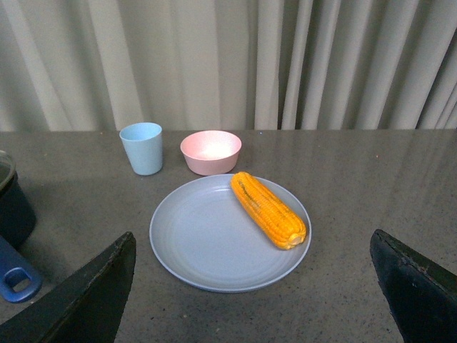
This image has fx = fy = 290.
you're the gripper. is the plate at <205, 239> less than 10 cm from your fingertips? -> nope
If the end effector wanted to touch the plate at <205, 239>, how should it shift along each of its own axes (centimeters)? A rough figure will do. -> 4 left, 21 down, 23 forward
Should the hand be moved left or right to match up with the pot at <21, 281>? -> left
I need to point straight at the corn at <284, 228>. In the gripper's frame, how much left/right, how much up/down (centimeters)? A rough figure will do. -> 6 right, 18 down
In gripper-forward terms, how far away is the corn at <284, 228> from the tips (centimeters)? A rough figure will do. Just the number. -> 21
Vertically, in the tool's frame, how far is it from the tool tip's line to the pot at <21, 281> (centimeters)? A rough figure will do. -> 16 down
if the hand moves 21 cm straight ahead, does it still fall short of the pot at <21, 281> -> nope
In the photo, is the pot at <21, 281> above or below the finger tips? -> below
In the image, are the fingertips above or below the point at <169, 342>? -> above
